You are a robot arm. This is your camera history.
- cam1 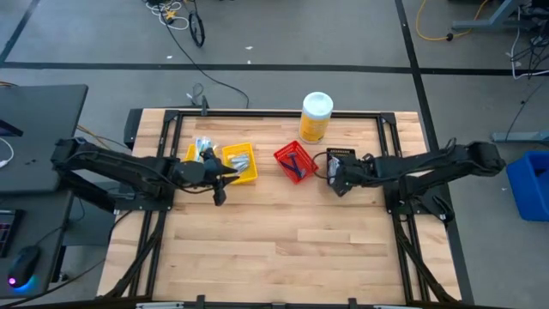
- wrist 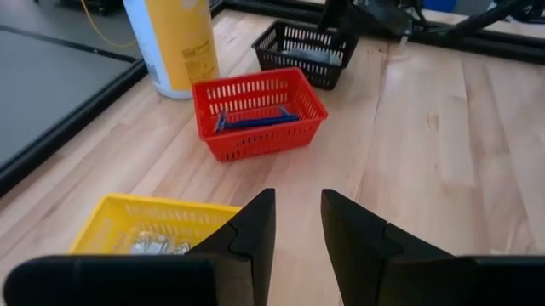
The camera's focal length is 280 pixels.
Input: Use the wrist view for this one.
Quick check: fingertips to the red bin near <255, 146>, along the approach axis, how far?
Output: 22.7 centimeters.
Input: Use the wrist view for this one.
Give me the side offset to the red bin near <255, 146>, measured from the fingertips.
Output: 3.5 centimeters left, more or less.
